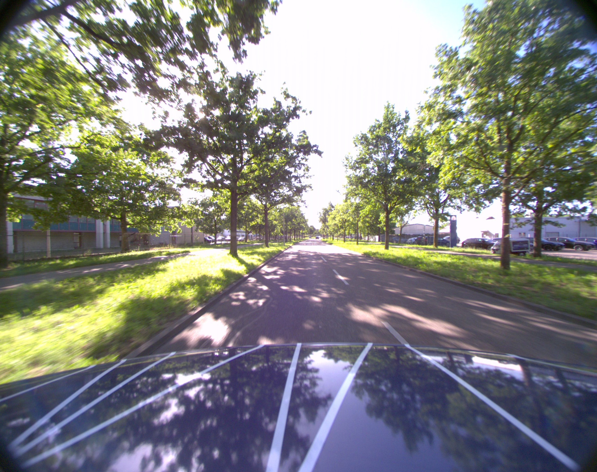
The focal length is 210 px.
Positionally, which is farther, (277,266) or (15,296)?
(277,266)

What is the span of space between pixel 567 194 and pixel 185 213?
24492mm

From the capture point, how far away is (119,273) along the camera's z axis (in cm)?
845

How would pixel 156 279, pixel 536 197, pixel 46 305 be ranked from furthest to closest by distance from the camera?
1. pixel 536 197
2. pixel 156 279
3. pixel 46 305

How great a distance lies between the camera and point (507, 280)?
7.31 metres

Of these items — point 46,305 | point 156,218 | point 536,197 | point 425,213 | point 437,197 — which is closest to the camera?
point 46,305

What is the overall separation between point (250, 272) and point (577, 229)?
5340cm

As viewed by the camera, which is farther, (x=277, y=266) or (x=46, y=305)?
(x=277, y=266)

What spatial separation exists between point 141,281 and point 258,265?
4847mm

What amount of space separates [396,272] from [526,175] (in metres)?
6.42

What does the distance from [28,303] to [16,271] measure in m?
7.09

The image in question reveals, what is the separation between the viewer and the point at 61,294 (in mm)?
5690

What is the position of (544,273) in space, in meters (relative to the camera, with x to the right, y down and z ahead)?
(9.51, 1.35, 8.14)

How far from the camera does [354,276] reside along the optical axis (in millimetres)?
8571

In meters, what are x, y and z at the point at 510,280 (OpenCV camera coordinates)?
(7.26, 1.45, 7.21)

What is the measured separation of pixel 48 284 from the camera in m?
6.77

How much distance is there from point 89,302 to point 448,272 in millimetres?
11742

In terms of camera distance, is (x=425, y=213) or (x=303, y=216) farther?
(x=303, y=216)

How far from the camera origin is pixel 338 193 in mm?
22133

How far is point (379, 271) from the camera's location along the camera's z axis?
9964mm

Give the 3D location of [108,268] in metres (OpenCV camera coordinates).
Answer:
(-9.21, 1.44, 10.09)

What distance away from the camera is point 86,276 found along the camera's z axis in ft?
26.5

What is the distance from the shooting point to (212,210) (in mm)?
41512
